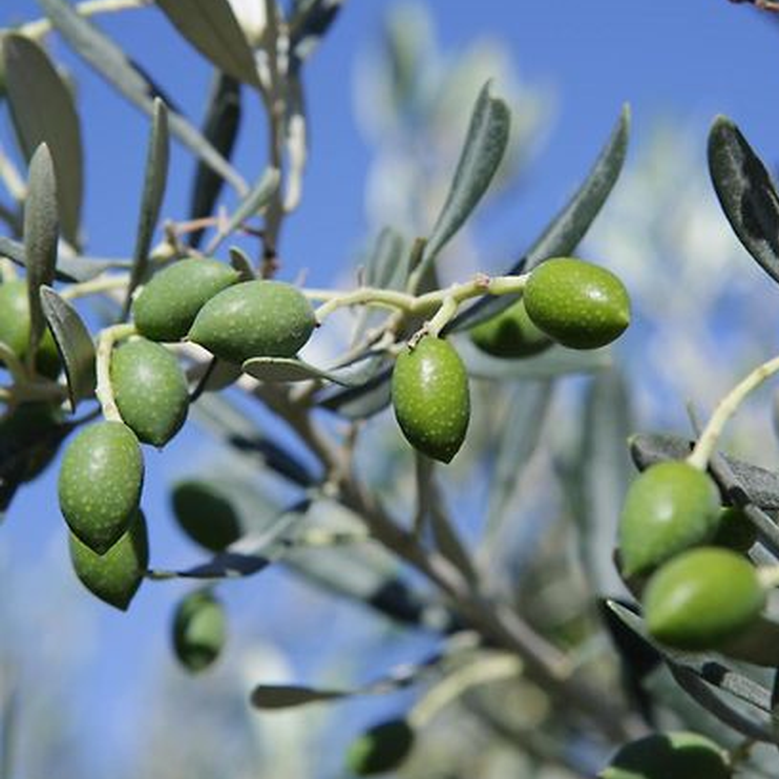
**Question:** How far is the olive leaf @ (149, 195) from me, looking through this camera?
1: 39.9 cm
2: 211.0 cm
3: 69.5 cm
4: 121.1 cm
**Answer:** 1

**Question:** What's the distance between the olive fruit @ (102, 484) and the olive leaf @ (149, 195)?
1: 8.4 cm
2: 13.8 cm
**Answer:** 1

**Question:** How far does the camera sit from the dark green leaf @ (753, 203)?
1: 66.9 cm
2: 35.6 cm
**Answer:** 2

